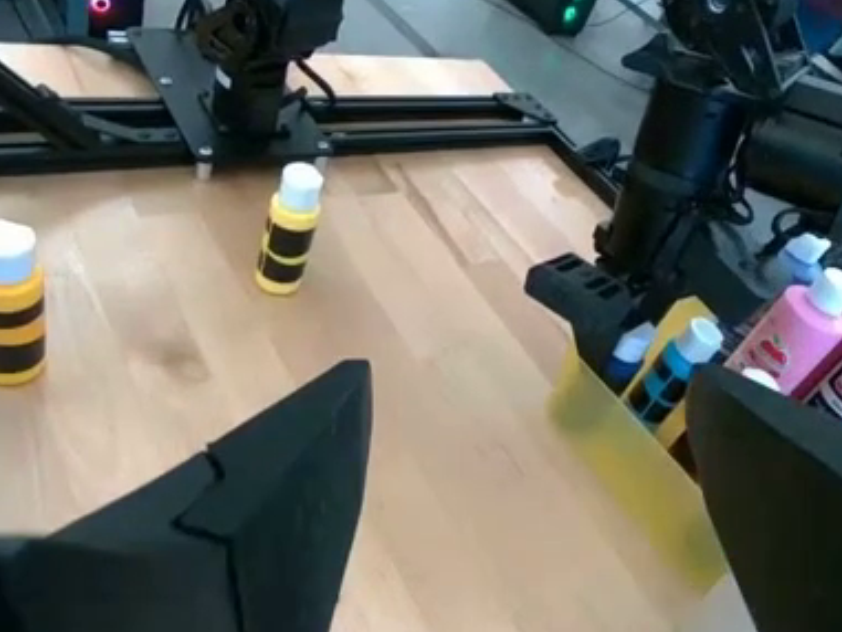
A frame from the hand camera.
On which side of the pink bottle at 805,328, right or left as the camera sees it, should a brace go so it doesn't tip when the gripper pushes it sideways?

Right.

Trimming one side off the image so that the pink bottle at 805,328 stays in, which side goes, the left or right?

Left.

